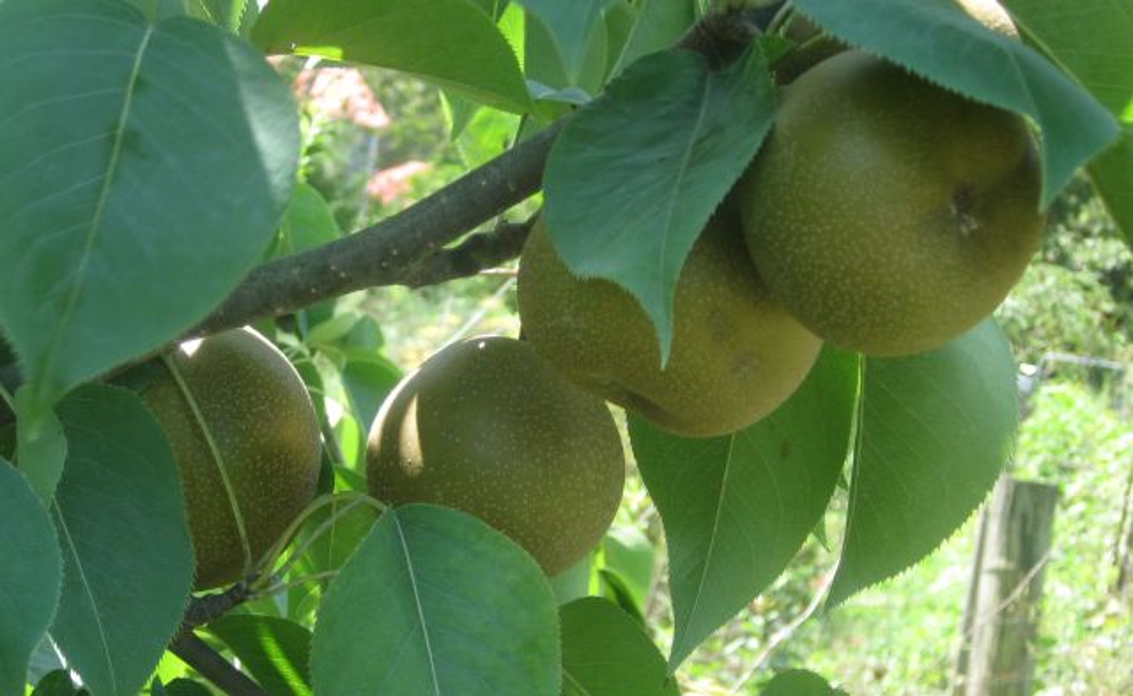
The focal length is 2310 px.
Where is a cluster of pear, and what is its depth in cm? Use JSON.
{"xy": [746, 310], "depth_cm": 59.1}
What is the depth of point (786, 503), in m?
0.707
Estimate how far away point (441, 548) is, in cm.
63.4
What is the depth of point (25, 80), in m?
0.514
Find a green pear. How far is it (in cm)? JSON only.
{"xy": [891, 208], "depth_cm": 54.9}
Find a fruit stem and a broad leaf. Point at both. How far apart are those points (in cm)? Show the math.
Fruit stem: pixel (215, 456), depth ≈ 68.3 cm
Broad leaf: pixel (744, 496), depth ≈ 71.0 cm
Gap in the image plane ≈ 15.9 cm
Depth gap = 71.0 − 68.3 = 2.7 cm
Total distance = √(gap in the image plane² + depth gap²) = √(15.9² + 2.7²) = 16.1 cm
